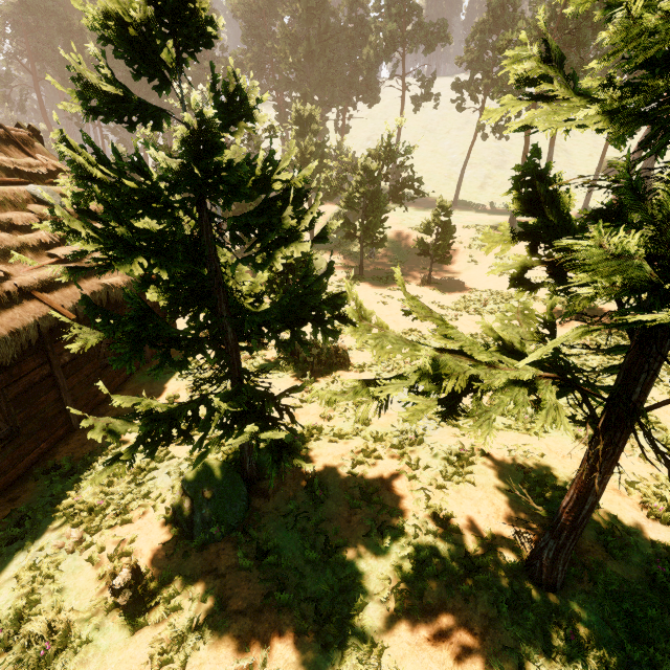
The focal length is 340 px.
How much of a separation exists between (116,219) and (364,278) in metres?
23.8

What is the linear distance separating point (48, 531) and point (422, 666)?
24.1 ft

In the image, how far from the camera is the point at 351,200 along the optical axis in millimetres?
24672

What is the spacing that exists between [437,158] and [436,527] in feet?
229

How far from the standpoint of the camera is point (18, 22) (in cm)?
4866

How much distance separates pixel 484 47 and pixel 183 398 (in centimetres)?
4971

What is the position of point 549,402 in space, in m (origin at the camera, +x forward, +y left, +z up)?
(4.02, -2.57, -0.81)

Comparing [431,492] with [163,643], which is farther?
[431,492]

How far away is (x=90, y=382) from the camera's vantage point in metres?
10.0

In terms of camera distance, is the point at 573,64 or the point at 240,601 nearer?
the point at 240,601

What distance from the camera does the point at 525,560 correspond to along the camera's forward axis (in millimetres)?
5969

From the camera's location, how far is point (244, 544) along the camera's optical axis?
6398mm

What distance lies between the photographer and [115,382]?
11.2m

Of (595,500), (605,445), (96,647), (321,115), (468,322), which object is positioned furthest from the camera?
(321,115)

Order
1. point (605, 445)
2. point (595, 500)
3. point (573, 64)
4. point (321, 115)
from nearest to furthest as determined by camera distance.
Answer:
point (605, 445), point (595, 500), point (573, 64), point (321, 115)

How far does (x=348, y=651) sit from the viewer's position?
5.09 metres

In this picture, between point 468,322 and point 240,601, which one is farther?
point 468,322

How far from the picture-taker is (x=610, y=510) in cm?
694

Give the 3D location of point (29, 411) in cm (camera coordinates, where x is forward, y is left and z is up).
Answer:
(802, 731, -184)

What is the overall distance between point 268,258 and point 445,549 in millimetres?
6023

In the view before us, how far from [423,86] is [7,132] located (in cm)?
4673

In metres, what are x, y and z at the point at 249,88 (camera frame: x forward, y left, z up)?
(5.08, 1.29, 3.74)

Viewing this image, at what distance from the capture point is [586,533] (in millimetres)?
6438
